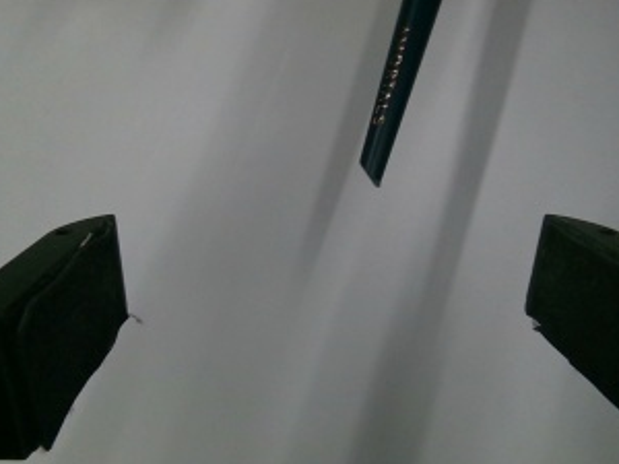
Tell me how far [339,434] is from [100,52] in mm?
212

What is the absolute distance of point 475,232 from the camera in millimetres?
167

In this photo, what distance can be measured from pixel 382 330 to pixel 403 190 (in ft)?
0.180

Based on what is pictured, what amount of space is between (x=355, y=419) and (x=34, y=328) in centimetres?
11.5

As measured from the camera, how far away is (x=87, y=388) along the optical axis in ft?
0.557

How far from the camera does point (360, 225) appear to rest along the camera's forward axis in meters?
0.175

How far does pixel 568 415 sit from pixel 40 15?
307mm

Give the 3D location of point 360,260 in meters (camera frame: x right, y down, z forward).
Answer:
(0.019, 0.011, 0.170)

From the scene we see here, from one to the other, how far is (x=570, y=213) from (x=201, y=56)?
0.173m

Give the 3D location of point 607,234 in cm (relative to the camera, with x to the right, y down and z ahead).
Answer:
(5.7, 0.0, 8.7)

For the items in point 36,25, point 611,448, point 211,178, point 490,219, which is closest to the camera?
point 611,448

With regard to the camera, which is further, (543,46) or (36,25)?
(36,25)

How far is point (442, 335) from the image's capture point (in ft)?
0.516

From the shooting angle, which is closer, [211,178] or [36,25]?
[211,178]

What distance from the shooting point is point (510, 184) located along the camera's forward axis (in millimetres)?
171

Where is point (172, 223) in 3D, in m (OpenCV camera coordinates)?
(-0.058, -0.003, 0.187)

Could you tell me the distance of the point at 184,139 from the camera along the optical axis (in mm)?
200

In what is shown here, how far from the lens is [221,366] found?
165 millimetres

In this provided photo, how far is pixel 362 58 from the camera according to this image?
199 millimetres

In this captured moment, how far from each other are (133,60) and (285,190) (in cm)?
10.9

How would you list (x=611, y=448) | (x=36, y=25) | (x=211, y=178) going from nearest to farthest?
(x=611, y=448) < (x=211, y=178) < (x=36, y=25)

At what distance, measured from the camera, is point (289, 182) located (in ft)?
0.608
